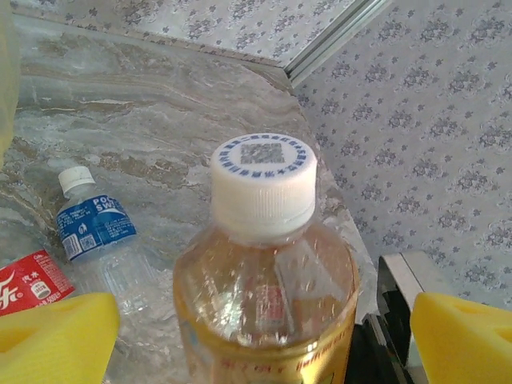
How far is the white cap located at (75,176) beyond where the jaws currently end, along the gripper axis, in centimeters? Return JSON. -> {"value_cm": 22.1}
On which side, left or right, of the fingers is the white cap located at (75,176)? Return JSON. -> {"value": "left"}
